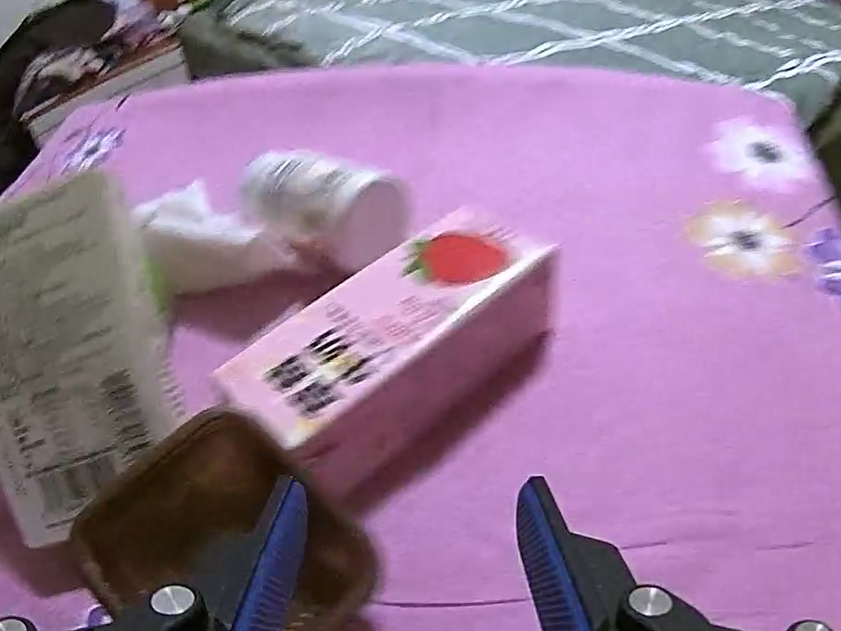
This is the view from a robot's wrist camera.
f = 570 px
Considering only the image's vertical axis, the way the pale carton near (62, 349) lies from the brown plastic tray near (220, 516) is up.
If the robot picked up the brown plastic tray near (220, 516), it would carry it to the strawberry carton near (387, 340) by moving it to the right in the frame.
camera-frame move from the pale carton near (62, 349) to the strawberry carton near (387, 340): 106 millimeters to the right, 3 millimeters up and 21 millimeters forward
